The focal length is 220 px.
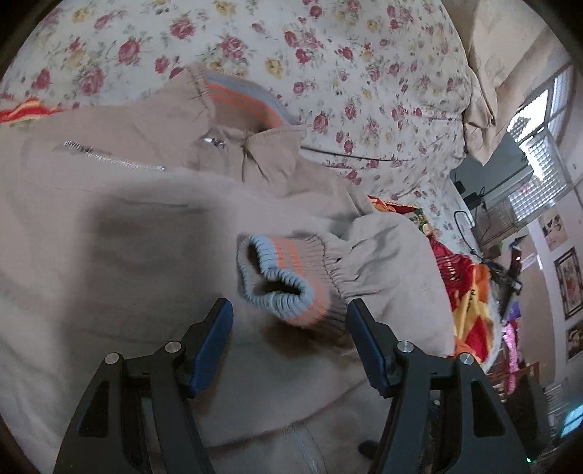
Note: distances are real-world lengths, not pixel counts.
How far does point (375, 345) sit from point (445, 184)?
0.770 m

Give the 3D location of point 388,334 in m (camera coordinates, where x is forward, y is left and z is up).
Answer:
(0.084, -0.041, -0.039)

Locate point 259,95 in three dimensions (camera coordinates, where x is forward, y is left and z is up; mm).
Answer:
(198, 34, 157)

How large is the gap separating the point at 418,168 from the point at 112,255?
1.884 feet

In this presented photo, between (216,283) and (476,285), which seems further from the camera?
(476,285)

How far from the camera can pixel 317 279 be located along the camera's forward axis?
0.136 meters

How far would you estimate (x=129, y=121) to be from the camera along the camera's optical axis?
0.419ft

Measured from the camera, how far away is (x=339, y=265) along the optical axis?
0.505ft

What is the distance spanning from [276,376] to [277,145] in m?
0.196

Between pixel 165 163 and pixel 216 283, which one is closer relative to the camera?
pixel 216 283

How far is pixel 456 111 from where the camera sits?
0.424 m

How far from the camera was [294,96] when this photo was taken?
23.3cm

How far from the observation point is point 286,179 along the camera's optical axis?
223mm

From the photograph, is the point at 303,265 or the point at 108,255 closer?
the point at 108,255

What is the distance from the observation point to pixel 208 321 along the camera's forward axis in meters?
0.089

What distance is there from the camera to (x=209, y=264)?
0.124 m

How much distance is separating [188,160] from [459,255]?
1.760 feet

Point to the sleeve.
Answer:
(383,263)
